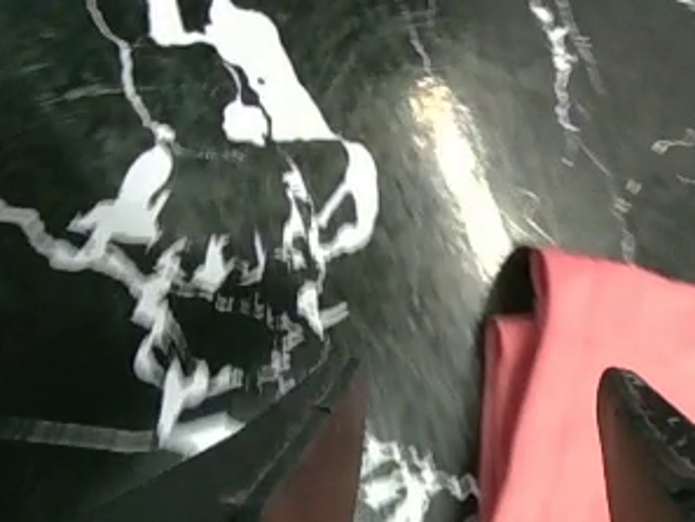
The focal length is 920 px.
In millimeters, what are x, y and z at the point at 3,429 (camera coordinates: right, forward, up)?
(-54, 153, -27)

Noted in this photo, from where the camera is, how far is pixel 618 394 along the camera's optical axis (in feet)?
0.432

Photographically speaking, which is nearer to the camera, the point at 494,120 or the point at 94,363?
the point at 94,363

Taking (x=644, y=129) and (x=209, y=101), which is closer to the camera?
(x=209, y=101)

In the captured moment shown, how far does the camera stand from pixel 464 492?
19.2 centimetres

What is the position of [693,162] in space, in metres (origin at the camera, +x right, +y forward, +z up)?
(0.083, 0.211, 0.024)

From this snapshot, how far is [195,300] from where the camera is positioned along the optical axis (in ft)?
0.538

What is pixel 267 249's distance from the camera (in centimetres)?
16.9

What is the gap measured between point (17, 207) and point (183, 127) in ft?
0.095

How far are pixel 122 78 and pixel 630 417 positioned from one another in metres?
0.097

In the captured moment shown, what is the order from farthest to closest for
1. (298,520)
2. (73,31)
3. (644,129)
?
(644,129) > (73,31) > (298,520)

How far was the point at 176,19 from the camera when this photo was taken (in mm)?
158

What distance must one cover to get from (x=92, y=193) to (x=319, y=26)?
0.049 metres

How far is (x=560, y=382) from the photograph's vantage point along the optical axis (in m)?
0.192

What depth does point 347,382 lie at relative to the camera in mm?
135

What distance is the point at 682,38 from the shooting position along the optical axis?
0.673 ft

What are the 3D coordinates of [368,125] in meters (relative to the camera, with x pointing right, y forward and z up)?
(0.004, 0.174, 0.026)

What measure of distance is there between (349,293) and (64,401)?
0.053 m

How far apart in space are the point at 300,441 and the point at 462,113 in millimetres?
93

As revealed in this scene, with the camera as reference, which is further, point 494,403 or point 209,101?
point 494,403

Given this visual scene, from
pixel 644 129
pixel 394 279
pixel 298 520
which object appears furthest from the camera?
pixel 644 129

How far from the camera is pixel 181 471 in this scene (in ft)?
0.329

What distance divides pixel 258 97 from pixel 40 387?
0.060 metres
